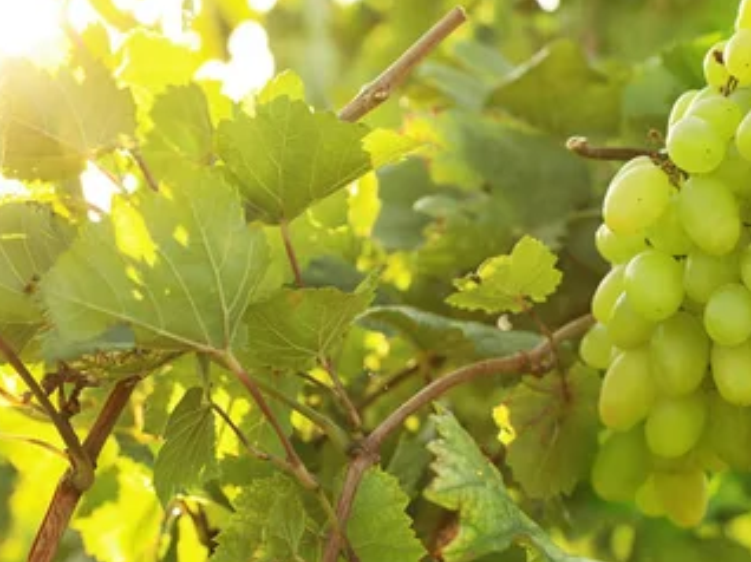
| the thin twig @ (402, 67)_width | 6 mm. |
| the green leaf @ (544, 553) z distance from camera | 540 mm. |
